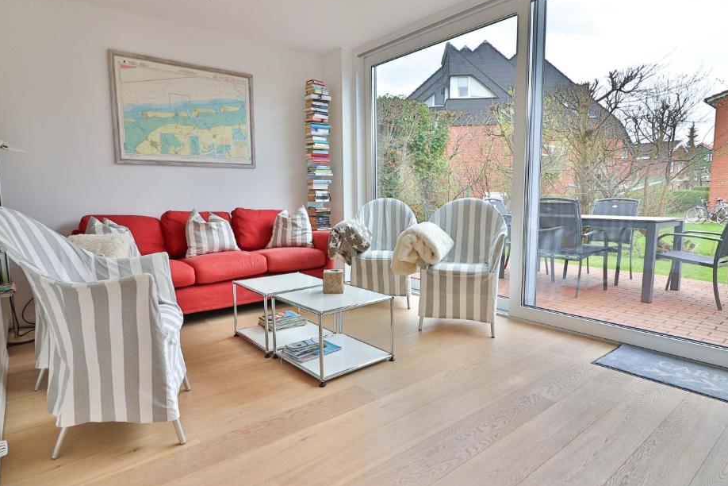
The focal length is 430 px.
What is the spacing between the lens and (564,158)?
10.5 ft

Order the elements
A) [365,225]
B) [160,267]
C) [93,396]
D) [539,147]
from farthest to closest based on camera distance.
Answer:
[365,225]
[539,147]
[160,267]
[93,396]

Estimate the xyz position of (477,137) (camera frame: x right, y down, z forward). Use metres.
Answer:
(0.99, -0.92, 3.78)

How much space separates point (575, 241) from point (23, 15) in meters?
4.52

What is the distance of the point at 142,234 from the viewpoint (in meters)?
3.58

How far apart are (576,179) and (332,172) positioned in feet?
8.72

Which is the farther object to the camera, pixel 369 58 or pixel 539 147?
pixel 369 58

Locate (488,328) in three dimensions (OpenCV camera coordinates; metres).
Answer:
(0.94, 0.64, 3.25)

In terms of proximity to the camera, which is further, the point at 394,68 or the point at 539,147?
the point at 394,68

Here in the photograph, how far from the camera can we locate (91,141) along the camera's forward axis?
3656 millimetres

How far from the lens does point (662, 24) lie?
266 cm

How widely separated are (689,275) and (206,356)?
3.06 m

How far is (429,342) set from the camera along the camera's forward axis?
2.96m

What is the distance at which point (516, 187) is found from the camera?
11.1 ft

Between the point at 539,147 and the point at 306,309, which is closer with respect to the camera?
the point at 306,309

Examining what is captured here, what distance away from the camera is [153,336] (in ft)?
5.51

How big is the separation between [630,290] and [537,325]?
68 cm

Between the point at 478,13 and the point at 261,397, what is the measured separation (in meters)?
3.38

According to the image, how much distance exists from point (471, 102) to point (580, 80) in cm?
95

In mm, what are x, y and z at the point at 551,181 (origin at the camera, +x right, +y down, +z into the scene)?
(1418, -464, 3269)

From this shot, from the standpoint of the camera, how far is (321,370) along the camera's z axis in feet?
7.56

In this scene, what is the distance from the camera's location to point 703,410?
202 centimetres

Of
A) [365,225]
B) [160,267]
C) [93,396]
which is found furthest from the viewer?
[365,225]
